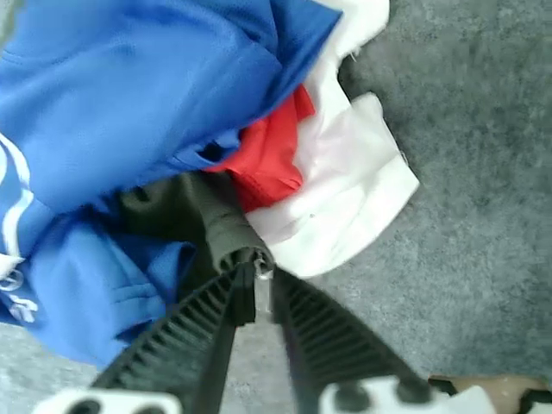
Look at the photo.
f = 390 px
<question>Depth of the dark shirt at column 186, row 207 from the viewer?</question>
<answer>19.8 cm</answer>
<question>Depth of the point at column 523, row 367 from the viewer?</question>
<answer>22.4 cm</answer>
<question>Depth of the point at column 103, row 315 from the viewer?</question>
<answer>16.6 cm</answer>
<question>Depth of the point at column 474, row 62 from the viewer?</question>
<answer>21.6 cm</answer>
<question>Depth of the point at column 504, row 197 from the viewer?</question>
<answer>21.8 cm</answer>
